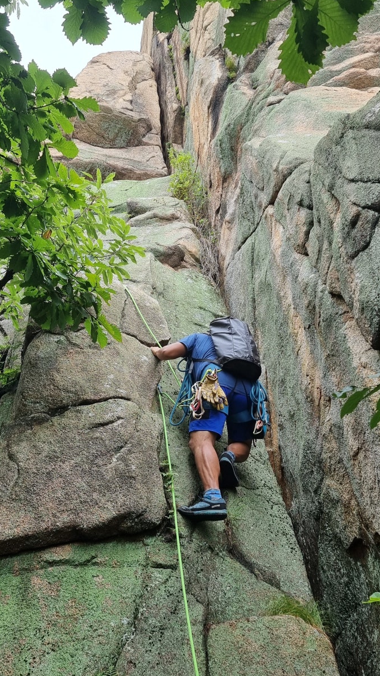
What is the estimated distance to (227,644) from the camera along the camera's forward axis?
3452 millimetres

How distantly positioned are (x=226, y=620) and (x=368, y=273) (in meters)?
2.50

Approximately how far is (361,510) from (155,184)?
32.7 ft

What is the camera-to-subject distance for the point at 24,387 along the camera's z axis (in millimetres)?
4641

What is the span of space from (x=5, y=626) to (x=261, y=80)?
8.00 m

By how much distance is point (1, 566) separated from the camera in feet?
12.0

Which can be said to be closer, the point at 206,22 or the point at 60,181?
the point at 60,181

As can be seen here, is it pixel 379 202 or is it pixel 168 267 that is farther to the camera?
pixel 168 267

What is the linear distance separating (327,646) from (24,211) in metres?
3.23

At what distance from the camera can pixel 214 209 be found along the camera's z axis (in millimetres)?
9574

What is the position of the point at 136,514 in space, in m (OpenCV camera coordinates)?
(-0.38, 1.25, 3.98)

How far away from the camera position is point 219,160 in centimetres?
921

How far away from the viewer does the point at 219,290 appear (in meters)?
8.39

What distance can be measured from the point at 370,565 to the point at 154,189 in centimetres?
989

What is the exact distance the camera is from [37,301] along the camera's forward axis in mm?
3911

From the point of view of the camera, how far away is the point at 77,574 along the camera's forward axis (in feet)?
12.0

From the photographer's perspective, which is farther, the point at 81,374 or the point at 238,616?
the point at 81,374

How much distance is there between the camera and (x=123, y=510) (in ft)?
12.9

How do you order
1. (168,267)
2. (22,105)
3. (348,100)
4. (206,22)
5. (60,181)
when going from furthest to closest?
(206,22) > (168,267) > (348,100) > (60,181) > (22,105)

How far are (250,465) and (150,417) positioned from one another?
1.14 meters

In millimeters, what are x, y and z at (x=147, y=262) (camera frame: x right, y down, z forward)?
(-603, -1061, 7958)

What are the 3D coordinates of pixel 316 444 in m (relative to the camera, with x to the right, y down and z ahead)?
(1.01, 0.86, 4.57)

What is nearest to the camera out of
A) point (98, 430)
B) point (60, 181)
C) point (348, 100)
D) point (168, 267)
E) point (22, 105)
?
point (22, 105)
